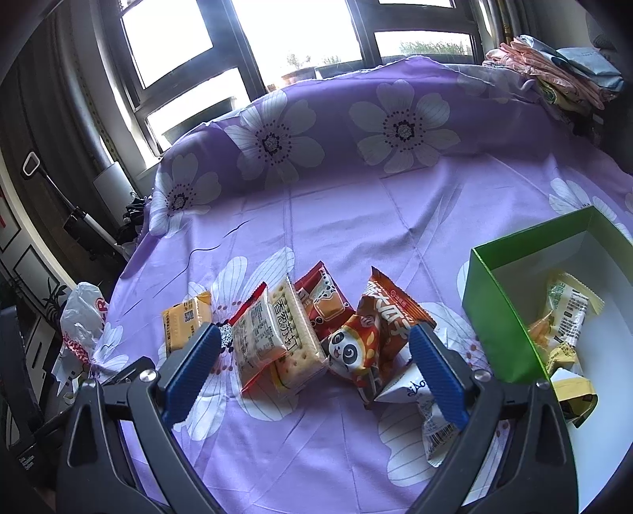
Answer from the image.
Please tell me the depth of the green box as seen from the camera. 12.9 centimetres
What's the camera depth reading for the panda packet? 16.5 centimetres
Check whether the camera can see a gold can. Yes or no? no
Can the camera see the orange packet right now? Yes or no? yes
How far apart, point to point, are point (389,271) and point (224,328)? 20.2 centimetres
